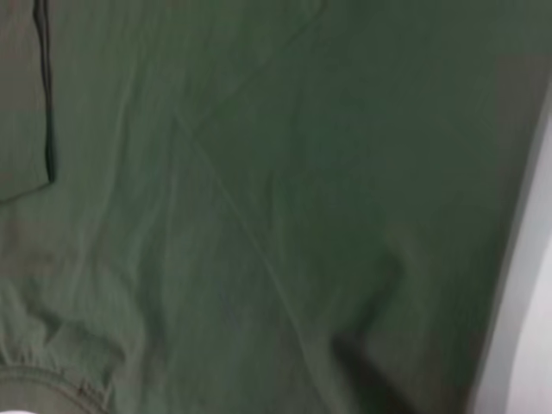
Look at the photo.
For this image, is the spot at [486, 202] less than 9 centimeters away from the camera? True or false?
false

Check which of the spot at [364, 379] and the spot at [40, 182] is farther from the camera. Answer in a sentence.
My answer is the spot at [40, 182].

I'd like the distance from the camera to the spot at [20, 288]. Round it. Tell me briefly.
Around 34 centimeters.

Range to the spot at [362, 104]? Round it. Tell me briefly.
Around 23 centimeters.

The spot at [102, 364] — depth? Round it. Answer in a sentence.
I'd estimate 29 centimeters.

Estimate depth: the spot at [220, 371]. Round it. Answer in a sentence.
The spot at [220, 371] sits about 25 centimeters away.

